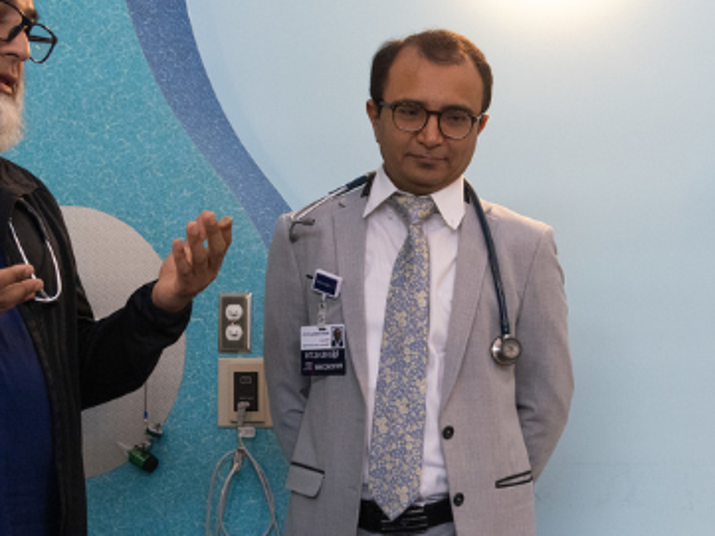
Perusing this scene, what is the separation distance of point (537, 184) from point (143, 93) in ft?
3.61

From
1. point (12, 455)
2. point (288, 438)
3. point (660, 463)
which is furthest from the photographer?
point (660, 463)

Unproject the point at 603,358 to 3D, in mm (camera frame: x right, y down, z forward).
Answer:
(633, 235, 2421)

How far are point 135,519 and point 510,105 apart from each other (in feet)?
4.87

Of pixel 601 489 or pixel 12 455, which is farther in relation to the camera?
pixel 601 489

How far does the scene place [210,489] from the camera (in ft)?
8.53

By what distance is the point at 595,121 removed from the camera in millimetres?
2449

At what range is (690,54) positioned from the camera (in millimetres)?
2386

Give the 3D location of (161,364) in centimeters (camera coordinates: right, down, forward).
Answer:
(-51, 26, 263)

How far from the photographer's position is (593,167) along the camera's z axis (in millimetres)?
2448

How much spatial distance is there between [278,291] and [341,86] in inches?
31.8

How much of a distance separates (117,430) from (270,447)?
42 centimetres

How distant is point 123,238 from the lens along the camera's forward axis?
267 cm

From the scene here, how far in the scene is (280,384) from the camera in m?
2.02

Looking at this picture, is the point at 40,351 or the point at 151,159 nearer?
the point at 40,351

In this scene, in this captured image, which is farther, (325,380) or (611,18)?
(611,18)

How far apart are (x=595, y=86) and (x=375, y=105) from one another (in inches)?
30.6

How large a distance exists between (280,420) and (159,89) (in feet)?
3.65

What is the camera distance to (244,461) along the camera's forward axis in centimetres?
258

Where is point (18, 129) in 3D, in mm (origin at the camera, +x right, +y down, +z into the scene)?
(-638, -265, 1924)

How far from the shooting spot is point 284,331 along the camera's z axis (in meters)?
2.01

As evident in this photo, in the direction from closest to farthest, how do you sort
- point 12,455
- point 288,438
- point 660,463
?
point 12,455 < point 288,438 < point 660,463

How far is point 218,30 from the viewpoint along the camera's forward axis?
2.68 metres
